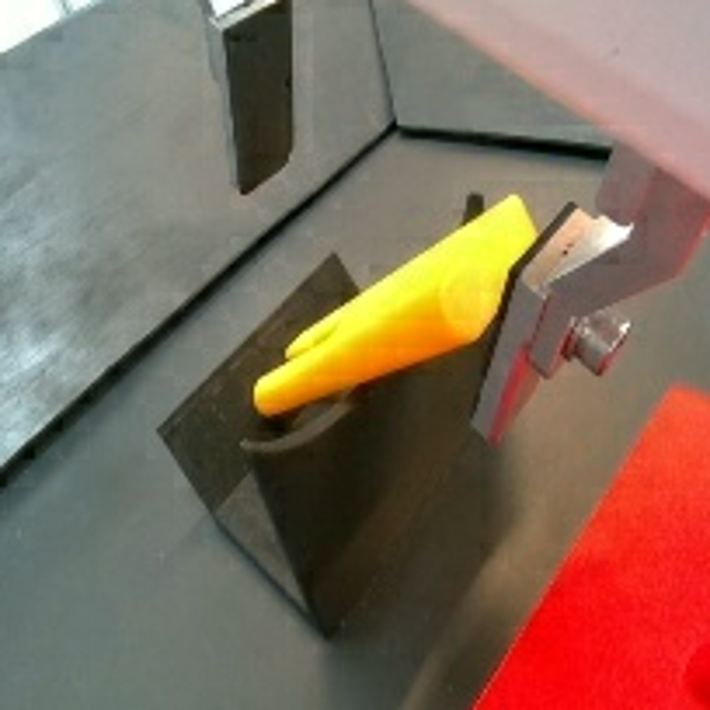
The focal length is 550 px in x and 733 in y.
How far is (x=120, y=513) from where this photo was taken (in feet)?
0.90

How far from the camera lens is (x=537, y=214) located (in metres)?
0.34

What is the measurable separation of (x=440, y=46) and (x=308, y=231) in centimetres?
16.1

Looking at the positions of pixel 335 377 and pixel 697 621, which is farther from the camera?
pixel 335 377

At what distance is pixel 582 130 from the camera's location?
14.30 inches

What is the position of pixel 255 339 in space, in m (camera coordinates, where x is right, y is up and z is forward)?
(-0.050, 0.006, 0.274)

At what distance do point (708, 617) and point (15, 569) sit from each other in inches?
11.72

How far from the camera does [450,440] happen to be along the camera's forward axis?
9.15 inches

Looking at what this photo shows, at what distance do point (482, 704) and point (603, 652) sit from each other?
2.8 centimetres

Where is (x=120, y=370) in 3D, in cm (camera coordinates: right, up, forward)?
(-16.0, -0.8, 36.4)

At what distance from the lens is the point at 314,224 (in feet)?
1.37

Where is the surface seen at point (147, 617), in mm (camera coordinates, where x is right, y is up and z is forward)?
(-90, -85, 228)

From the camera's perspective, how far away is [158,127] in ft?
1.34

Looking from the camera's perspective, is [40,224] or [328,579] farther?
[40,224]

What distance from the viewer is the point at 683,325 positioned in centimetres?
24.8

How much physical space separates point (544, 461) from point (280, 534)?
0.11 m

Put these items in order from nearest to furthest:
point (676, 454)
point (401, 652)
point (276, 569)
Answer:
point (676, 454) → point (401, 652) → point (276, 569)

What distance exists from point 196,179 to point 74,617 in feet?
0.83

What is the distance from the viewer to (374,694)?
0.18 m

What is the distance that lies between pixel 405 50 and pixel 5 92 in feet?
1.02

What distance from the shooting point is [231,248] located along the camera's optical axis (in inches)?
15.79

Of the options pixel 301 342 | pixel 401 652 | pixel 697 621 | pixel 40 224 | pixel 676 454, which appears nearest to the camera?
pixel 697 621
